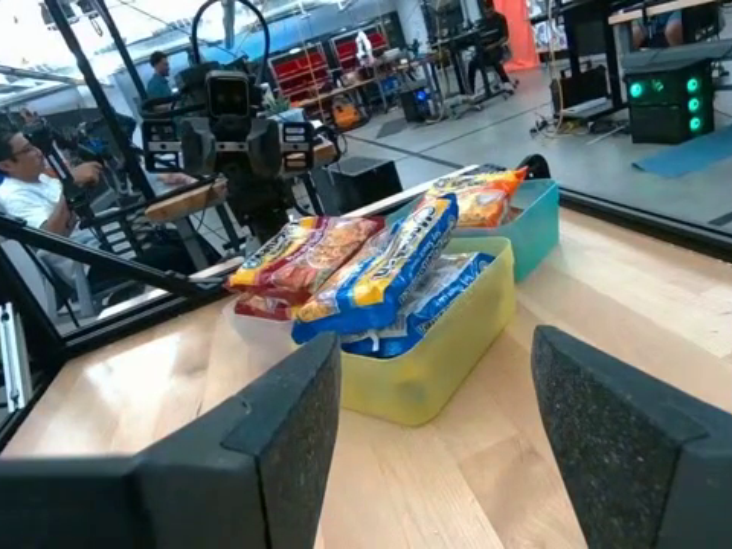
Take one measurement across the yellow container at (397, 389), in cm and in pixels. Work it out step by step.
Real size ≈ 18.7 cm
Opposite edges: (361, 412), (513, 258)
Size in the image = sqrt((513 - 361)^2 + (412 - 258)^2) = 216 px
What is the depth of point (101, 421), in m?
0.516
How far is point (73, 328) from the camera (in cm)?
76.6
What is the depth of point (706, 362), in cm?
33.2
